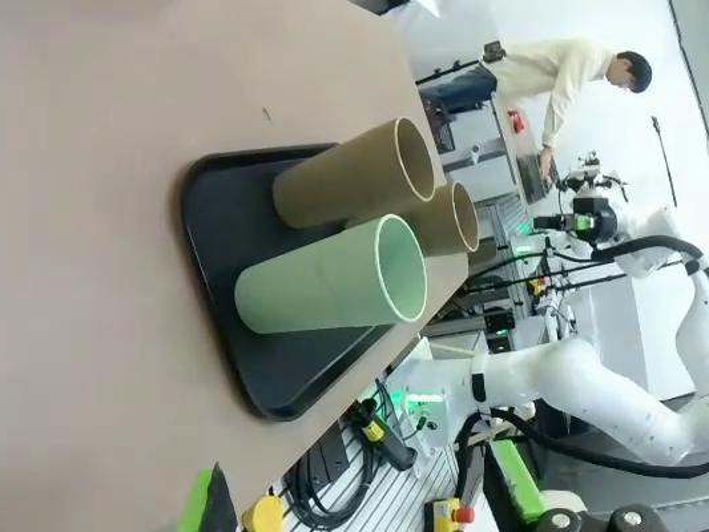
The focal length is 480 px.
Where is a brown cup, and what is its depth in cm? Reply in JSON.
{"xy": [373, 176], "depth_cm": 43.5}
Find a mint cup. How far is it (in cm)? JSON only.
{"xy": [361, 277], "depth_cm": 35.0}
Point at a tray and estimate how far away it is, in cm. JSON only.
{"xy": [233, 226], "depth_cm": 44.7}
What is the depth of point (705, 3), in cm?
252.7
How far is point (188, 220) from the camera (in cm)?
38.7
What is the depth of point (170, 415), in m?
0.348
